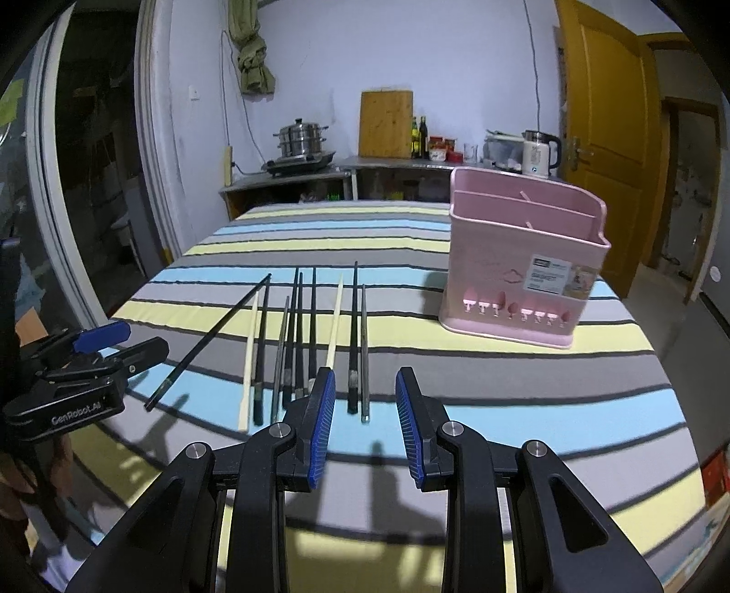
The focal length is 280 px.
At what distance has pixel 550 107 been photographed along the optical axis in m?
1.099

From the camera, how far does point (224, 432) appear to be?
6.98 inches

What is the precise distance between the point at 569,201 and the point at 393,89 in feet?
5.116

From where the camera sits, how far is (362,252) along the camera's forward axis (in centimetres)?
40.8

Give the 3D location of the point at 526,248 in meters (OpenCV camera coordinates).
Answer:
(0.128, -0.045, 0.189)

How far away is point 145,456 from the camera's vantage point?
14.9 cm

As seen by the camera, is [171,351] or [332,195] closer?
[171,351]

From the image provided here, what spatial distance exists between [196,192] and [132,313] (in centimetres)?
110.6

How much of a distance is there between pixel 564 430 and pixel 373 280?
10.33 inches

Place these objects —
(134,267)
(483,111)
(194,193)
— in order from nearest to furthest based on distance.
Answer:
1. (194,193)
2. (483,111)
3. (134,267)

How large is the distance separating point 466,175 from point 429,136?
57.14 inches

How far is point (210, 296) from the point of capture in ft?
1.106

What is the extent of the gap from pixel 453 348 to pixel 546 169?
130.2cm

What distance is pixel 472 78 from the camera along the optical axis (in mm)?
1132

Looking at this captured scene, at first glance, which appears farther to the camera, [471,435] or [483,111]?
[483,111]

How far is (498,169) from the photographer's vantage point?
1.192m

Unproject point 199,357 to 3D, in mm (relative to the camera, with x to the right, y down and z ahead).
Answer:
(-163, 52, 244)

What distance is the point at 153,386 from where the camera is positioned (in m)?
0.209

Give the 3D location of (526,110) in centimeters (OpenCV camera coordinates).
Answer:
(98.9, -117.9, 116.0)

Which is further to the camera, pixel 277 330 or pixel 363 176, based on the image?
pixel 363 176

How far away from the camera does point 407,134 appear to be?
1358 millimetres

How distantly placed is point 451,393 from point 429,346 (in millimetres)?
54

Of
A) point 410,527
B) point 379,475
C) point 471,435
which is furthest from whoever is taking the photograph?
point 379,475
